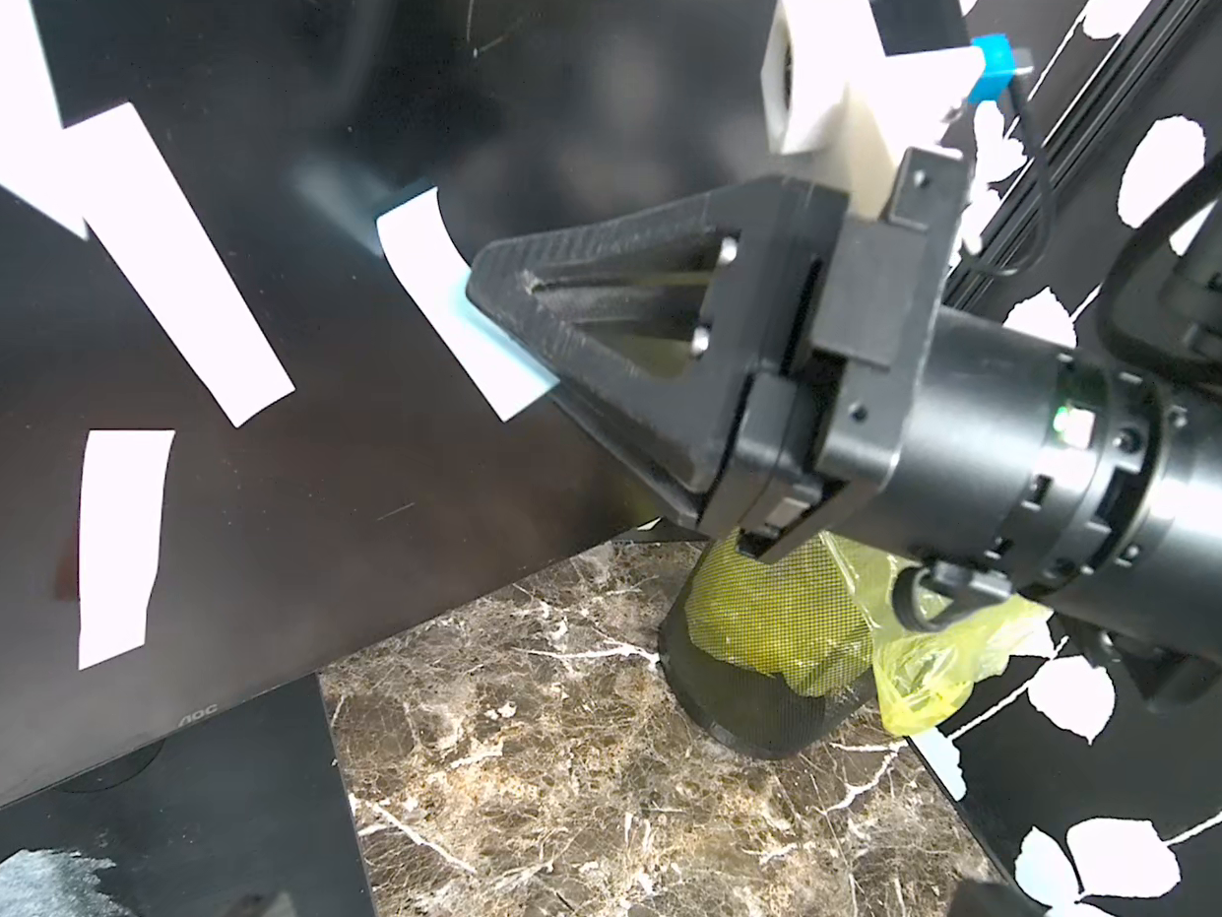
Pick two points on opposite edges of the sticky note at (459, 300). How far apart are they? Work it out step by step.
Actual span ≈ 6.7 cm
Endpoints: (399, 206), (527, 407)
Apparent span = √((527 − 399)² + (407 − 206)²) = 238 px
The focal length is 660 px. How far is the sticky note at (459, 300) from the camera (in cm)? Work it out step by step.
Distance from the camera = focal length × actual span ÷ apparent span = 660 × 6.7 ÷ 238 = 18.6 cm
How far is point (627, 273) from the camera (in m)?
0.170
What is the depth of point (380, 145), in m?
0.171
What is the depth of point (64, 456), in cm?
16.8
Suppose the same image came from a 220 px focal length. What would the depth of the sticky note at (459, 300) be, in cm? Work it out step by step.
Distance from the camera = focal length × actual span ÷ apparent span = 220 × 6.7 ÷ 238 = 6.2 cm
